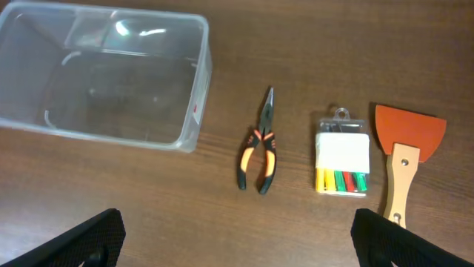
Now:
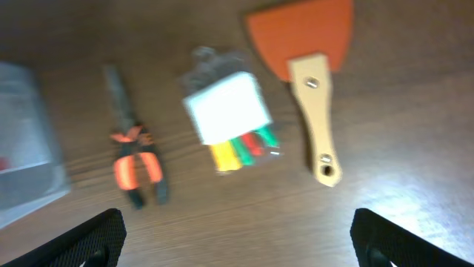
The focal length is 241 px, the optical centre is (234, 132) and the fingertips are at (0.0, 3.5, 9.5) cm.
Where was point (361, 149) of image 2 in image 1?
[420, 224]
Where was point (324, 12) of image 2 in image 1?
[427, 126]
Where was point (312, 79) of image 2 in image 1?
[405, 161]
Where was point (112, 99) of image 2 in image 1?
[262, 109]
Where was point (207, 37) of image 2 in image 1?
[343, 104]
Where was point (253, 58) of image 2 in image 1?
[370, 130]
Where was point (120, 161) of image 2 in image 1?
[248, 149]
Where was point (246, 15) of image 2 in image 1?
[376, 104]
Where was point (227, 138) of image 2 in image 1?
[334, 168]
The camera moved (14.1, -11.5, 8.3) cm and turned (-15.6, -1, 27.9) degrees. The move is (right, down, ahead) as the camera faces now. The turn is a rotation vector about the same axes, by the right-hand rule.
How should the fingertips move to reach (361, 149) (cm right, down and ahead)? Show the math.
Match in image 1: (420, 224)
Lens distortion: small
With the camera's turn undone = (420, 224) rotated by (15.6, 1, -27.9) degrees = (430, 61)
Disparity in y = 61 - 149 = -88 px
Pixels from centre = 61 - 132 = -71 px
Depth = (focal length * move down - pixels from centre * move ahead) / disparity = (241 * (-11.5) - (-71) * 8.3) / (-88) = (-2771.5 - (-589.3)) / (-88) = -2182.2 / (-88) = 24.8 cm
Right of the camera = (x - centre x) * depth / focal length = (361 - 234) * 24.8 / 241 = 13.1 cm
Down from the camera = (y - centre y) * depth / focal length = (149 - 132) * 24.8 / 241 = 1.7 cm
From the fingertips = (right, down, depth) - fingertips = (13.1, 1.7, 24.8) - (0.0, 3.5, 9.5) = (13.1, -1.8, 15.3) cm
Would the fingertips close on that exact spot? no
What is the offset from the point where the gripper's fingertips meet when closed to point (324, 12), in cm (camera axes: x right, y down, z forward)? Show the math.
Match in image 1: (427, 126)
Lens distortion: small
With the camera's turn undone = (427, 126) rotated by (15.6, 1, -27.9) degrees = (409, -44)
Disparity in x = 409 - 324 = 85 px
Pixels from centre = 409 - 234 = 175 px
Depth = (focal length * move right - pixels from centre * move ahead) / disparity = (241 * 14.1 - 175 * 8.3) / 85 = (3398.1 - 1452.5) / 85 = 1945.6 / 85 = 22.9 cm
Right of the camera = (x - centre x) * depth / focal length = (324 - 234) * 22.9 / 241 = 8.6 cm
Down from the camera = (y - centre y) * depth / focal length = (12 - 132) * 22.9 / 241 = -11.4 cm
From the fingertips = (right, down, depth) - fingertips = (8.6, -11.4, 22.9) - (0.0, 3.5, 9.5) = (8.6, -14.9, 13.4) cm
Would the fingertips close on that exact spot? no
